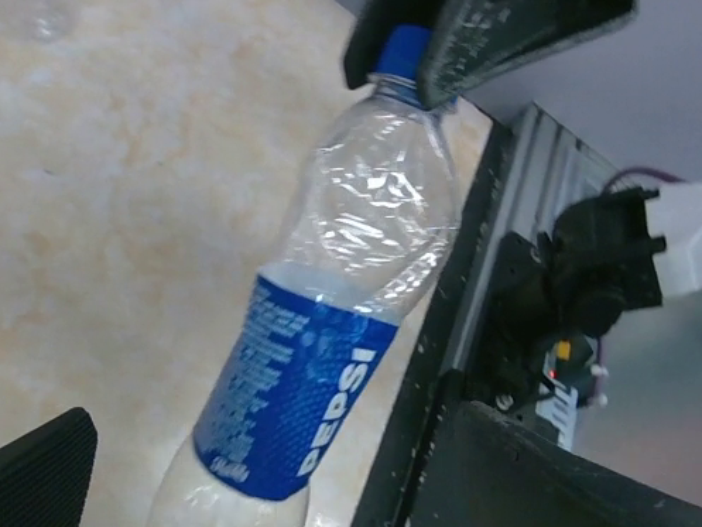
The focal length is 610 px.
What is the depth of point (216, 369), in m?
0.421
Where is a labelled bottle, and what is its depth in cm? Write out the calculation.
Pixel: (346, 279)
Opposite edges: (254, 290), (384, 351)
Size in pixels = sqrt((384 - 254)**2 + (351 - 290)**2) = 144 px
Actual size ~ 5.1 cm
Depth = focal length * actual size / size in pixels = 610 * 5.1 / 144 = 21.6 cm
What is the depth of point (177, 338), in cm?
41.7
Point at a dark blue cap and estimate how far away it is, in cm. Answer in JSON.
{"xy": [404, 48], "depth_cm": 19.7}
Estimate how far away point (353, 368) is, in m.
0.215
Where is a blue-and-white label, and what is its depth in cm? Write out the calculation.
Pixel: (308, 349)
Opposite edges: (224, 369), (342, 419)
Size in pixels = sqrt((342 - 224)**2 + (419 - 369)**2) = 128 px
Actual size ~ 4.7 cm
Depth = focal length * actual size / size in pixels = 610 * 4.7 / 128 = 22.4 cm
